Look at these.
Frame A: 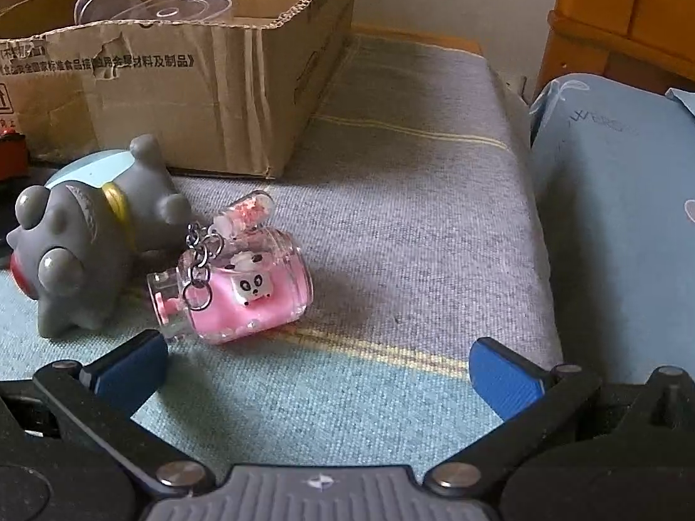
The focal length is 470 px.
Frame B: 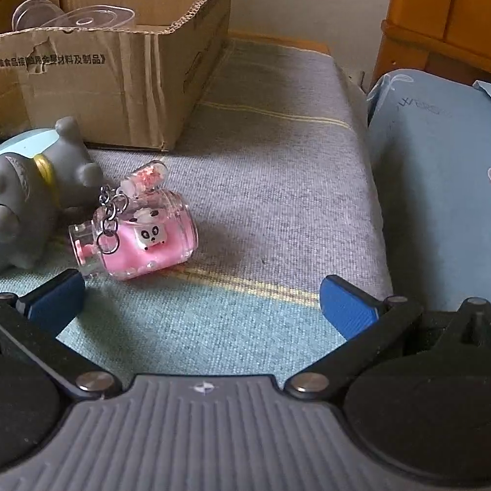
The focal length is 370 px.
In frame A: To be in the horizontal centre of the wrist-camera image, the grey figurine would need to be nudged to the right.
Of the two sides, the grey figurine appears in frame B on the left.
